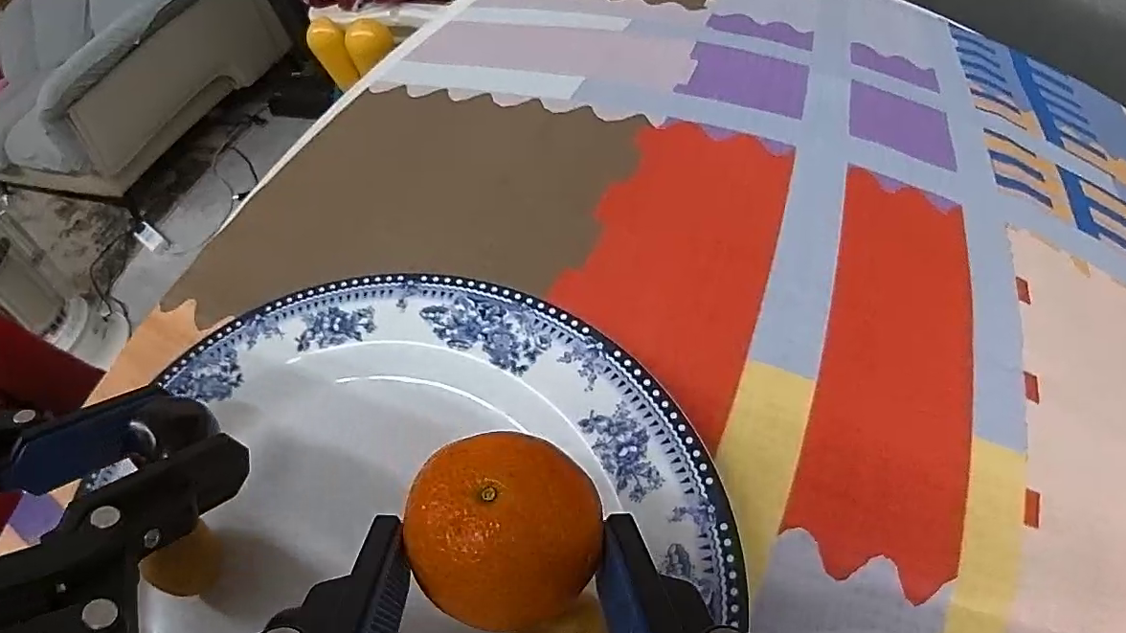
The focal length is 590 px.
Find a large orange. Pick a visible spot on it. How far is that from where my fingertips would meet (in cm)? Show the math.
Where the fingertips would meet: pixel (507, 536), depth ≈ 12.9 cm
Large orange: pixel (504, 542), depth ≈ 9.9 cm
Ahead = object depth - fingertip depth = 9.9 - 12.9 = -3.0 cm
Right of the fingertips ≈ -0.1 cm
Down from the fingertips ≈ -0.7 cm
Distance = sqrt(ahead^2 + right^2 + down^2) = sqrt((-3.0)^2 + (-0.1)^2 + (-0.7)^2) = 3.1 cm
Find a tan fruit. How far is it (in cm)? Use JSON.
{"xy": [183, 566], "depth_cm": 14.8}
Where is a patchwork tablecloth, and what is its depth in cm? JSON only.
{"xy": [877, 307], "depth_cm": 18.2}
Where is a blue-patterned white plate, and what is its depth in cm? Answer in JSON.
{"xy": [398, 312], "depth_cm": 19.9}
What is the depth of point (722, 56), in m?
0.284
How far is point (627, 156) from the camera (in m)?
0.243
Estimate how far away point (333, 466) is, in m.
0.179
